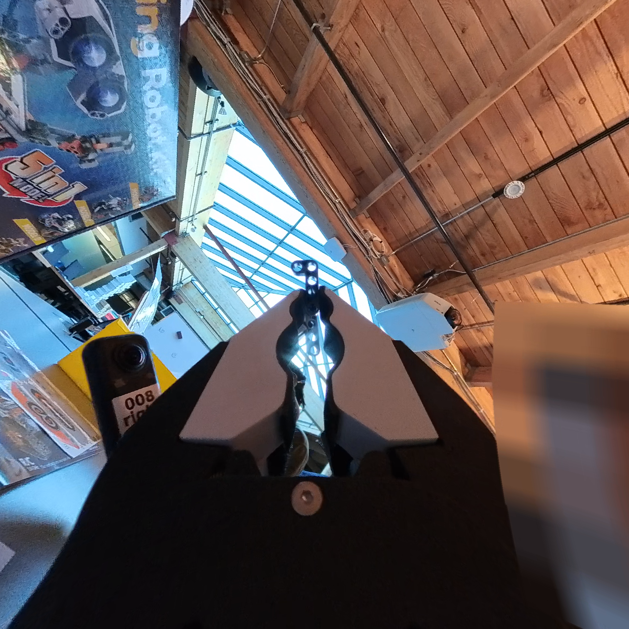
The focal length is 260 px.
The camera depth at pixel x=230, y=90 is 104.0 inches.
From where the picture was taken, the toy box seen at x=78, y=102 is about 6.5 inches away.
In this image, the depth of pixel x=102, y=346 is roughly 8.0 inches.
The depth of pixel x=26, y=343 is 13.4 inches.
Of the two, pixel x=542, y=250 and pixel x=53, y=190, the farther is pixel x=542, y=250.
The z-distance from the camera to pixel x=394, y=204 is 112.1 inches.
From where the picture was taken, pixel x=300, y=6 is about 75.8 inches away.
Pixel x=300, y=6 and the toy box seen at x=78, y=102 sit about 108.3 inches from each other.
